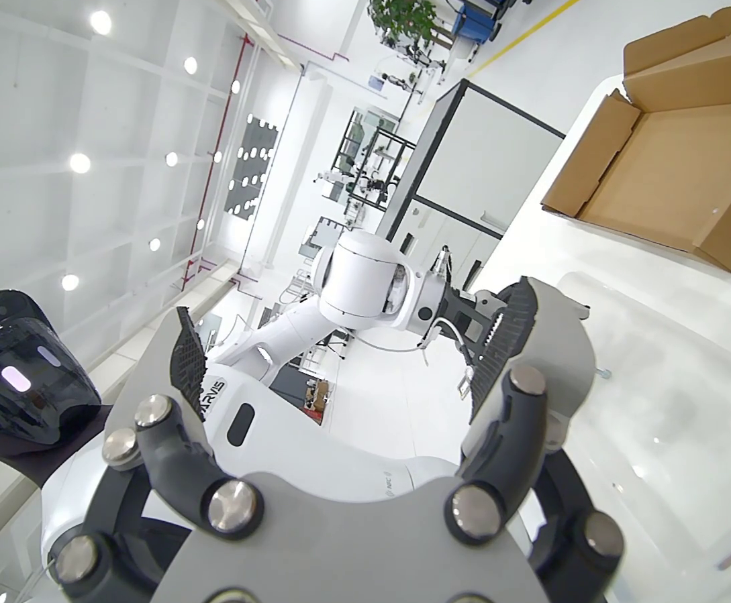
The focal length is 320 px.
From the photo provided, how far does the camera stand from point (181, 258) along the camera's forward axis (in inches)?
223.33

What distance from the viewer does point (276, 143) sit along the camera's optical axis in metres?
5.497

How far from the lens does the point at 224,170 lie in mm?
5490

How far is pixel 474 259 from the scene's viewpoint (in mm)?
1219

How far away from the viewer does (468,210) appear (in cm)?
113.1

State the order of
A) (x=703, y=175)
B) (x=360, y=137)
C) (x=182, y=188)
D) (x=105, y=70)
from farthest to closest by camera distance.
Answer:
(x=360, y=137), (x=182, y=188), (x=105, y=70), (x=703, y=175)

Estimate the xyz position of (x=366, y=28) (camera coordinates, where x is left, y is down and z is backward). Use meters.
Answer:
(-0.003, -4.345, -4.873)

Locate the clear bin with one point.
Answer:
[685, 416]

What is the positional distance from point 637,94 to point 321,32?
6143 millimetres

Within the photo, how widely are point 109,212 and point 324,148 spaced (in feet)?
11.094

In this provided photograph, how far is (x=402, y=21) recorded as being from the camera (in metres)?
4.556

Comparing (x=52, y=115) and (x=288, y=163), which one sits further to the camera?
(x=288, y=163)

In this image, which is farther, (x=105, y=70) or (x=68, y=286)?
(x=68, y=286)

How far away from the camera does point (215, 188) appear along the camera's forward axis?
557.2 cm

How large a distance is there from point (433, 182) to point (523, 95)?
2524 millimetres

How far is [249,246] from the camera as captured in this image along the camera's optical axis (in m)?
6.124

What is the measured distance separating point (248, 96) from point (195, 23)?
62.41 inches

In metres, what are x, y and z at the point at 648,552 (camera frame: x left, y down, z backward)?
(-0.274, 0.244, -0.292)
